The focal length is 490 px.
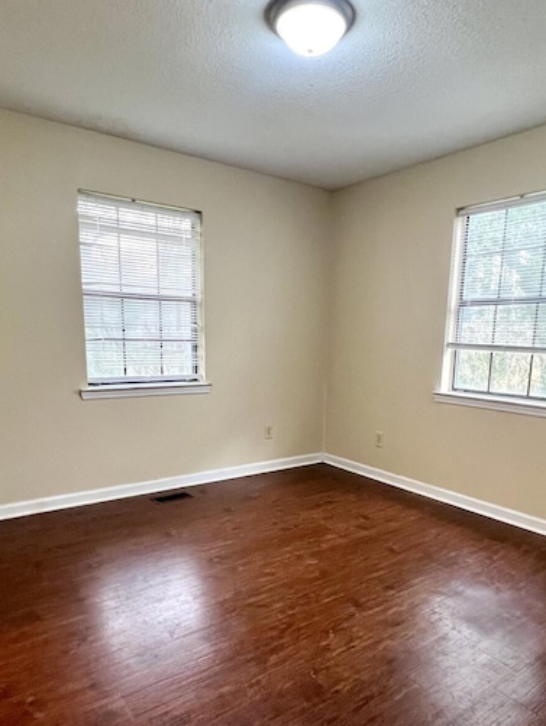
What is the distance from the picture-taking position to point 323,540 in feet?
9.63

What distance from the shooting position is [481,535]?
9.96 ft

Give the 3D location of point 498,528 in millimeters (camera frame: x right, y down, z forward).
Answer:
(1546, 1153, 3169)

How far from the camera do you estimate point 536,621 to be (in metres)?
2.06

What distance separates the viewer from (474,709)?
1.53m

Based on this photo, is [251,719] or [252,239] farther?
[252,239]

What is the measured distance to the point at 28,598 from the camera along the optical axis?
223cm

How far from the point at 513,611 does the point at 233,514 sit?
188 centimetres

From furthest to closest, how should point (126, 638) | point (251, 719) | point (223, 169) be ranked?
point (223, 169), point (126, 638), point (251, 719)

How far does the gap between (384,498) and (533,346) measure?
1.53m

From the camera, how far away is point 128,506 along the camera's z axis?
351 cm

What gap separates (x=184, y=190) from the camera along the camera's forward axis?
13.0ft

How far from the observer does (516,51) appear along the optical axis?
2485 millimetres

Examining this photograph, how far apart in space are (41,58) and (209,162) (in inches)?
62.5

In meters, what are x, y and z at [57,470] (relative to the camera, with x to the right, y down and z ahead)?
(-1.54, 0.80, 3.45)

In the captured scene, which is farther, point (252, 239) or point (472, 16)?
point (252, 239)

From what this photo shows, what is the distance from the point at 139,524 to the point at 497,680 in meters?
2.31

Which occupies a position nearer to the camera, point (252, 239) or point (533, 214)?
point (533, 214)

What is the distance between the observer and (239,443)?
14.2 ft

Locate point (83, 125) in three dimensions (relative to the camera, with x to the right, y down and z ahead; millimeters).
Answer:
(-1225, -1490, 3473)

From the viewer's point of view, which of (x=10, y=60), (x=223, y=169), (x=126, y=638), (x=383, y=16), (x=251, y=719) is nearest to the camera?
(x=251, y=719)

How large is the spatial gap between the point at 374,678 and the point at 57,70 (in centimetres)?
320

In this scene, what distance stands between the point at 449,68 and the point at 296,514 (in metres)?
2.73
